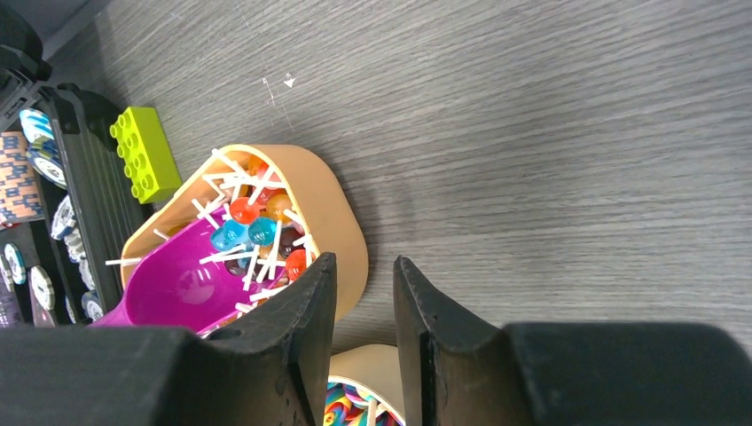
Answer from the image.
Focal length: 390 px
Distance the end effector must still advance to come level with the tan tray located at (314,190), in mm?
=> I'd say 38 mm.
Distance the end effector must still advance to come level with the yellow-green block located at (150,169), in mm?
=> I'd say 118 mm.
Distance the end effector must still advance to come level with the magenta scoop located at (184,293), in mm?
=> I'd say 37 mm.
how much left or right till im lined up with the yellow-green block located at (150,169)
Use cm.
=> From here, 15.3 cm to the left.
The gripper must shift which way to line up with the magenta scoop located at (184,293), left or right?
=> For the magenta scoop located at (184,293), it's left.
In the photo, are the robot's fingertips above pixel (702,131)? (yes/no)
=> No.
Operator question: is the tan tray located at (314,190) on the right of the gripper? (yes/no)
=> no
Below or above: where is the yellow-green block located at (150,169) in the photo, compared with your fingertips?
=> The yellow-green block located at (150,169) appears above the fingertips in the photo.
